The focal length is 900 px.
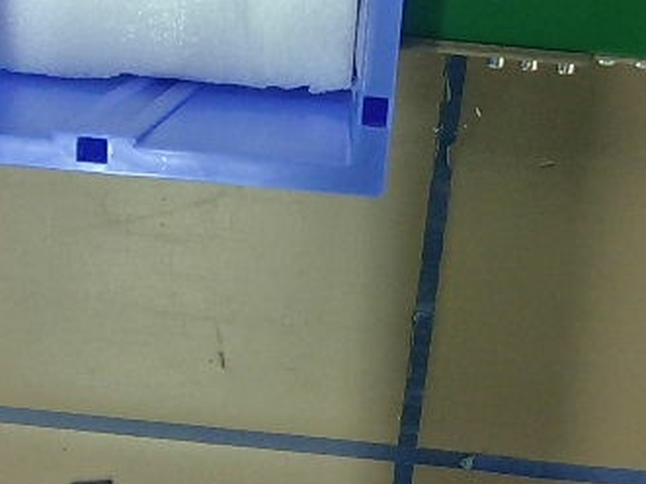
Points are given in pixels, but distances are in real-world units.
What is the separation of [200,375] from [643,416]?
0.766 ft

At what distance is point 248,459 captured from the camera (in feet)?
1.636

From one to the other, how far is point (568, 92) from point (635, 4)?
0.283ft

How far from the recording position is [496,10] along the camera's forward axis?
1.155 feet

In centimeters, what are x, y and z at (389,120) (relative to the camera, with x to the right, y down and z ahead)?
(2.2, -4.1, 30.2)

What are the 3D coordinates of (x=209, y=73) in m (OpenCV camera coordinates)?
(-0.051, -0.076, 0.402)

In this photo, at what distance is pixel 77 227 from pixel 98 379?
8.5 cm

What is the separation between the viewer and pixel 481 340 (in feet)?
1.554

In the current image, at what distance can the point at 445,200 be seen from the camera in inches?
17.78

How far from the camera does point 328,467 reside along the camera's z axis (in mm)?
498

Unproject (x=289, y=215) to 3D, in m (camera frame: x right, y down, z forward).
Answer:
(-0.017, -0.013, 0.456)

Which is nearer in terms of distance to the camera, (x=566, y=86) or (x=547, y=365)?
(x=566, y=86)

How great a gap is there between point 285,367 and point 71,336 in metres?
0.114

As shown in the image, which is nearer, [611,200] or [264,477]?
[611,200]

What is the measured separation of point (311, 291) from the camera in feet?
1.537

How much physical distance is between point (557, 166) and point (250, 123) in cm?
16.9

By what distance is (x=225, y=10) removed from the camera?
0.394m

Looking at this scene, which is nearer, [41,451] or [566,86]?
[566,86]

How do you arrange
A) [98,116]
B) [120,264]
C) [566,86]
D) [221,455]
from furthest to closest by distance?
[221,455]
[120,264]
[566,86]
[98,116]

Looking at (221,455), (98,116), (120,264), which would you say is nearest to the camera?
(98,116)

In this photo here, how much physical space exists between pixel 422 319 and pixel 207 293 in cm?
11.1

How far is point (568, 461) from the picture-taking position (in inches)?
19.41

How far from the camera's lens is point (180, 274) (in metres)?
0.468
